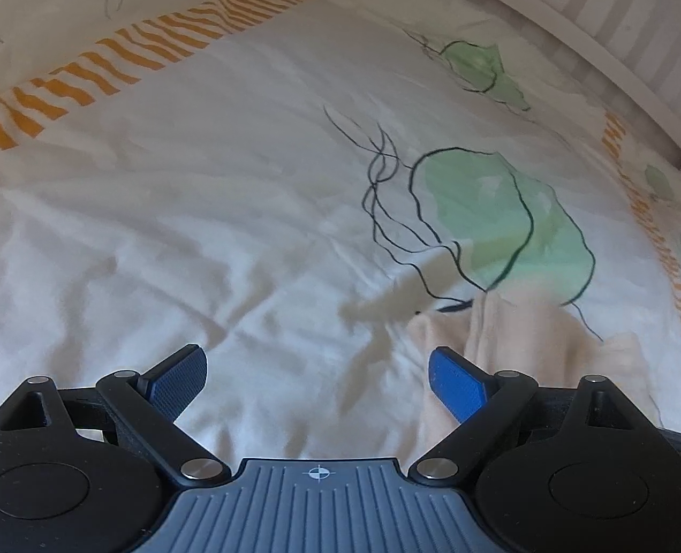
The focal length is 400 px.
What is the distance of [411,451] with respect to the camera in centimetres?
19.1

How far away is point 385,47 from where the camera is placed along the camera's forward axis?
23.25 inches

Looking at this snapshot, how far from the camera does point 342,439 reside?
180mm

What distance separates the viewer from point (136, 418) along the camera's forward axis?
73mm

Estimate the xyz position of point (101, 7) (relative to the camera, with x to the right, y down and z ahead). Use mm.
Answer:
(-278, -316, 327)

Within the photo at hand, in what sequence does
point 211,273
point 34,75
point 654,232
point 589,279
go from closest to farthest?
point 211,273 → point 34,75 → point 589,279 → point 654,232

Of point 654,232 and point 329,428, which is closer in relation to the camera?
point 329,428

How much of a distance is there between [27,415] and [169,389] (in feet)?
0.137

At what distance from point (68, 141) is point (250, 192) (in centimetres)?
14.1

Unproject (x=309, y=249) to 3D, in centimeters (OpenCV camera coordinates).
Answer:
(-1.9, -1.7, 24.8)

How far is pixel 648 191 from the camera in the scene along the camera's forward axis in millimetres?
830

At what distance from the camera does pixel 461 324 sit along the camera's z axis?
261 millimetres

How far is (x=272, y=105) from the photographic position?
345mm

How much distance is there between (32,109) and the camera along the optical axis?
0.738 feet

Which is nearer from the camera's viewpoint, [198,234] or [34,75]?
[198,234]

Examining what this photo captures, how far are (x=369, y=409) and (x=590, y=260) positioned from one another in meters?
0.348

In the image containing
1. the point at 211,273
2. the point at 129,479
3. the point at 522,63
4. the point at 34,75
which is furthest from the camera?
the point at 522,63

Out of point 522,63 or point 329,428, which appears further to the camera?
point 522,63

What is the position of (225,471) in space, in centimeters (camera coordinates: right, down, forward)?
(-2.0, 3.5, 6.3)

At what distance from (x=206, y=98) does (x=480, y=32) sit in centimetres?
75.4

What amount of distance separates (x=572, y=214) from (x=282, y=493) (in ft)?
1.702

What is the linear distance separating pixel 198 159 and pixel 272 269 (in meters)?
0.105

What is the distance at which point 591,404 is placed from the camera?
0.250ft
